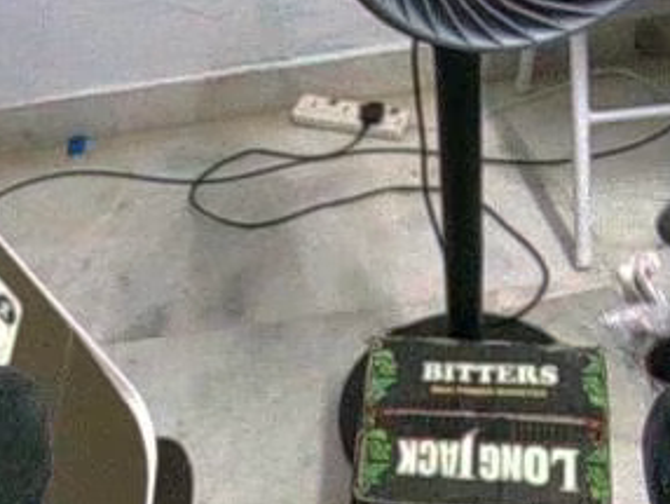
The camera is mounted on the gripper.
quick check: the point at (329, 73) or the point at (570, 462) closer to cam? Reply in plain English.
I'd say the point at (570, 462).

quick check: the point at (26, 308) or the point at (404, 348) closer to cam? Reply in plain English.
I'd say the point at (26, 308).

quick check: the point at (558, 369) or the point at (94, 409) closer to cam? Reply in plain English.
I'd say the point at (94, 409).

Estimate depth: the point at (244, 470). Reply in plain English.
About 104.4cm from the camera.

